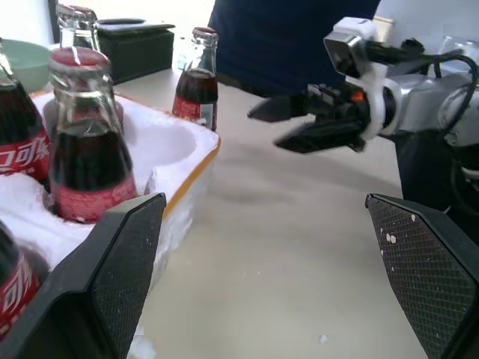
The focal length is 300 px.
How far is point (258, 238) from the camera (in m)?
0.32
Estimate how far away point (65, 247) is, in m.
0.16
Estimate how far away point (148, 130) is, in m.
0.28
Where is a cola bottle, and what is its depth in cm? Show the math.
Position in the image: (195, 104)
Opposite edges: (180, 77), (216, 79)
Apparent size = sqrt((216 - 180)**2 + (79 - 77)**2) = 36 px
Actual size ~ 3.9 cm
Distance from the camera = focal length * actual size / apparent size = 300 * 3.9 / 36 = 32.5 cm
